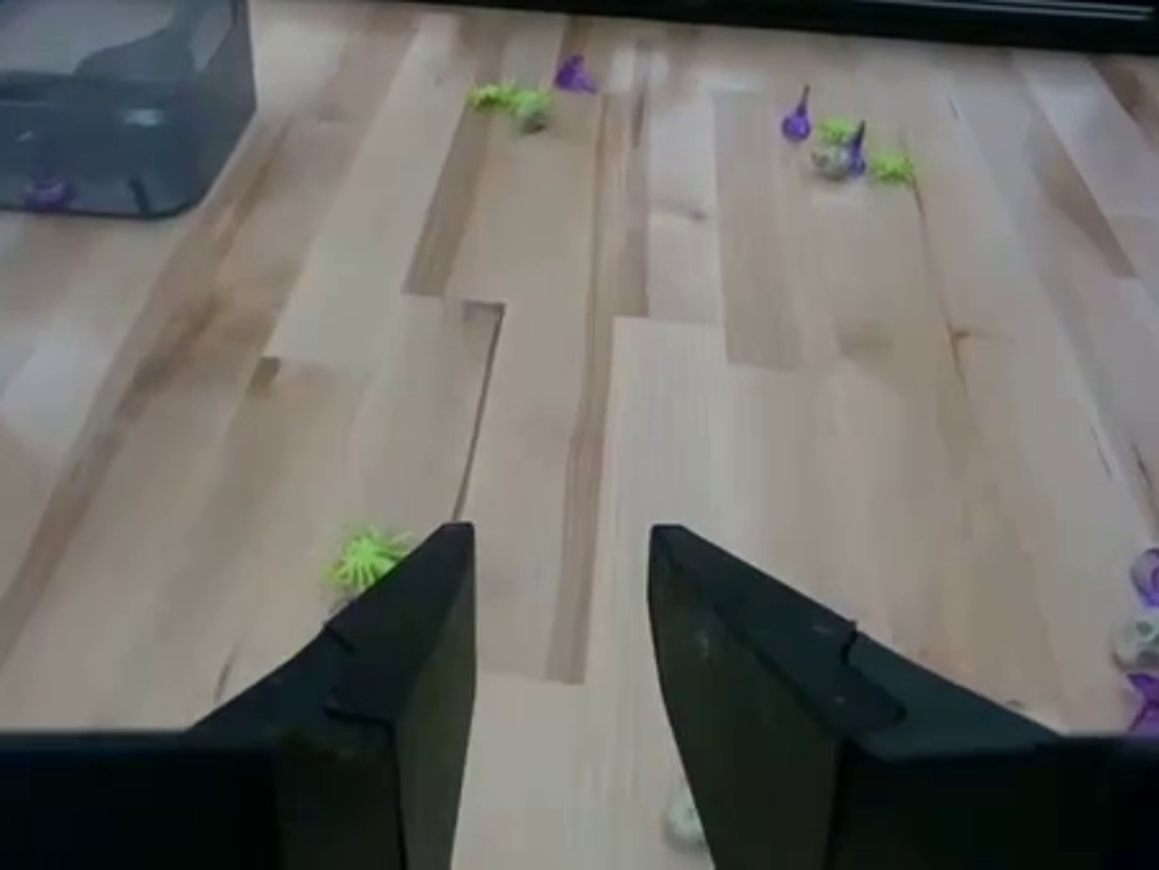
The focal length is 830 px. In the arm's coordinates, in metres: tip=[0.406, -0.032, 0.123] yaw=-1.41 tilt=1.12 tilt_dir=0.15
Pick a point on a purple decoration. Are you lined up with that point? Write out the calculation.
Purple decoration: at (798, 124)
Going straight down, the gripper lands at: (517, 860)
Gap right in the image ≈ 0.151 m
Gap up in the image ≈ 0.344 m
Image right, in the arm's axes = (cos(yaw), sin(yaw)) = (cos(-1.41), sin(-1.41)) = (0.160, -0.987)
Image up, in the arm's axes = (-sin(yaw), cos(yaw)) = (0.987, 0.160)
Move = gap right × image right + gap up × image up = 0.151 × (0.160, -0.987) + 0.344 × (0.987, 0.160) = (0.364, -0.094) m
New position = tip + move = (0.406, -0.032) + (0.364, -0.094) = (0.770, -0.126) m
Distance to move = √(0.364² + (-0.094)²) = 0.376 m
Lined up (within 0.02 m)? 0.376 ≥ 0.02, so no
